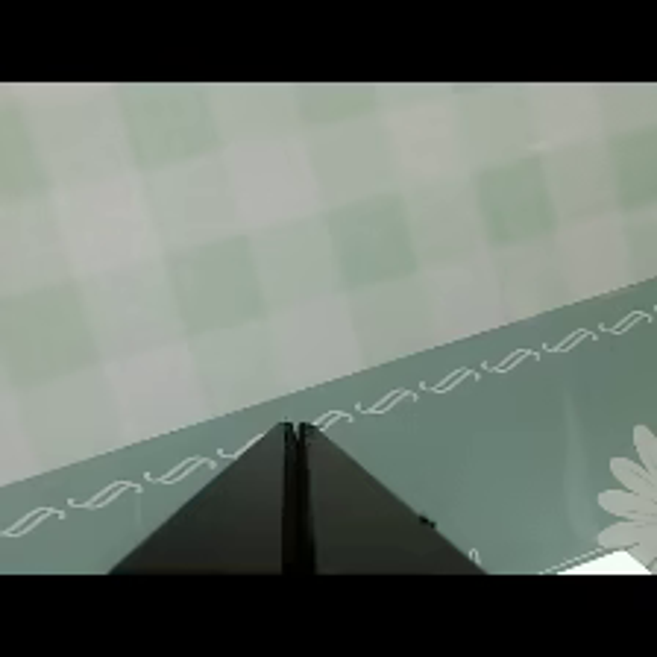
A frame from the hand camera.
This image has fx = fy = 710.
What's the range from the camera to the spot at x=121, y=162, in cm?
31.4 centimeters

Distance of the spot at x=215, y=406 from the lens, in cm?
32.8 centimeters

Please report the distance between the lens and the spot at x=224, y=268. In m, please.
0.327 meters

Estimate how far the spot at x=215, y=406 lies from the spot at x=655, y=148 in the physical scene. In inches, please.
10.6 inches

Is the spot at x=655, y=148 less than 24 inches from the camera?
yep

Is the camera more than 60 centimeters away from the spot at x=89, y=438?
nope

